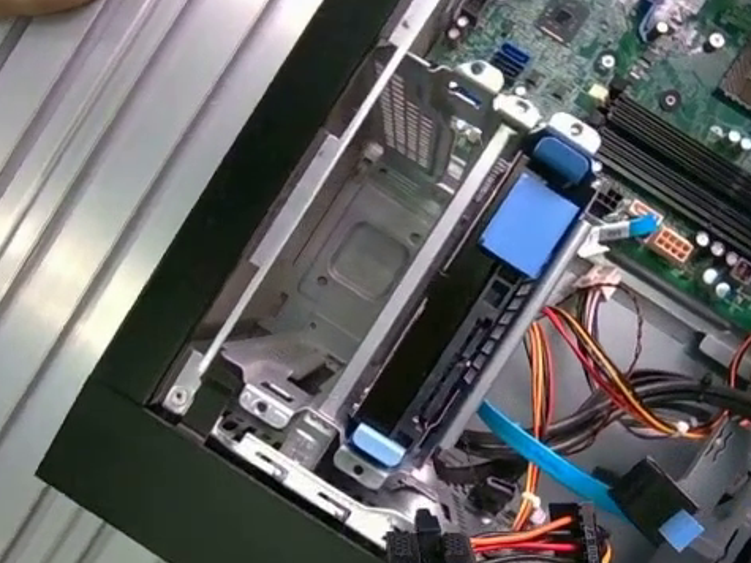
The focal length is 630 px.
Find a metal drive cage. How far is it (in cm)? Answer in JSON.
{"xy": [348, 247], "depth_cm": 34.9}
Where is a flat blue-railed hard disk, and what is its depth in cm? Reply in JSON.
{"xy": [449, 348], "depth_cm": 19.9}
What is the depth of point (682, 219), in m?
0.329
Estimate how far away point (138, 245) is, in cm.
35.9
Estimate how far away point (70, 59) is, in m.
0.357
